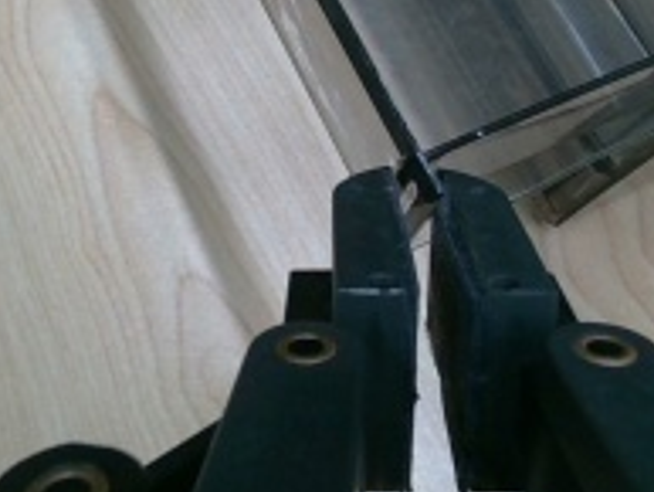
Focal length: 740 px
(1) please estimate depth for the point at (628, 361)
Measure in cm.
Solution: Approximately 6.8 centimetres.
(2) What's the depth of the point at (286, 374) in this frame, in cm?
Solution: Its depth is about 6.8 centimetres.
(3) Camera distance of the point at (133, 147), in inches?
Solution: The camera is 7.7 inches from the point at (133, 147).
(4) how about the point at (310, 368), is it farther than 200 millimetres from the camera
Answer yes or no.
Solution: no
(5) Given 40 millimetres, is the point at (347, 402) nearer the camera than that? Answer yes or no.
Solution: no
